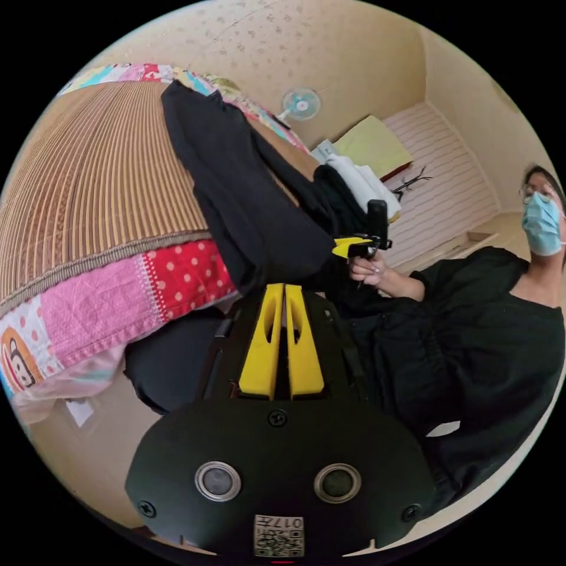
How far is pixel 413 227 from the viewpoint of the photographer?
2255 mm

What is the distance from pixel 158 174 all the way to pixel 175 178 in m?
0.03

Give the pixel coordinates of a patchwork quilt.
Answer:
(118, 295)

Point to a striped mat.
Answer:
(88,188)

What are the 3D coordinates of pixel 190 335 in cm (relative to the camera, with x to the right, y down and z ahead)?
(-12.9, 6.4, 20.3)

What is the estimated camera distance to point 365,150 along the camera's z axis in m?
1.88

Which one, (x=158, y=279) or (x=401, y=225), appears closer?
(x=158, y=279)

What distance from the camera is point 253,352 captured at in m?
0.07

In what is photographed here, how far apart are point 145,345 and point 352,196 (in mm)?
859

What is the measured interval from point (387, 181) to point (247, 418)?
3.37 m

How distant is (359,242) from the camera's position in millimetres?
292

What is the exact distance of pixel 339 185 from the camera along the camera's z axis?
0.66 metres

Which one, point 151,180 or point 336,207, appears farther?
point 336,207

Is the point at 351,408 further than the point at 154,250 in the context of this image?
No

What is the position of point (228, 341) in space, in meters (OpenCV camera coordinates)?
(-0.028, 0.026, 0.078)

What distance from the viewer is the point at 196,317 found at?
0.22 metres

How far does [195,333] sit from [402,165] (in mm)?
3192

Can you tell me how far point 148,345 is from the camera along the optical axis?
0.529ft

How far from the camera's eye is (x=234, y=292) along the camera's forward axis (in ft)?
0.91
